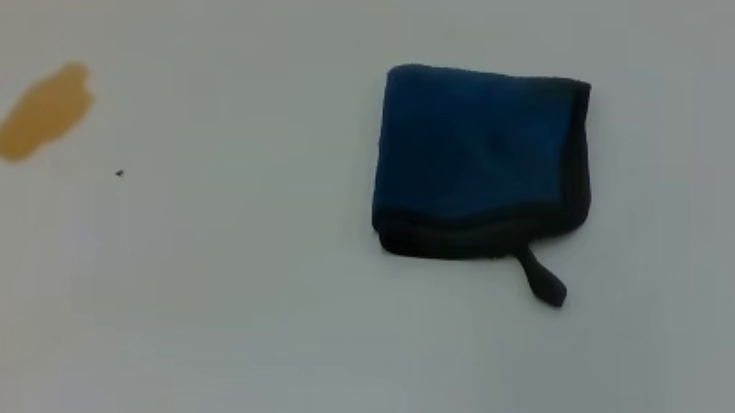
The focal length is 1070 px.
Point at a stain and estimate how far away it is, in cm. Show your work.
Pixel: (55, 103)
Edge pixels: (2, 157), (87, 72)
Size in pixels = sqrt((87 - 2)^2 + (157 - 72)^2) = 120 px
Real size: about 7.3 cm
Depth = focal length * real size / size in pixels = 1070 * 7.3 / 120 = 65.1 cm
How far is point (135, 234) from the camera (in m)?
0.582
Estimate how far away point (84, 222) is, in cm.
58.8
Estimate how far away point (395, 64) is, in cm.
64.1
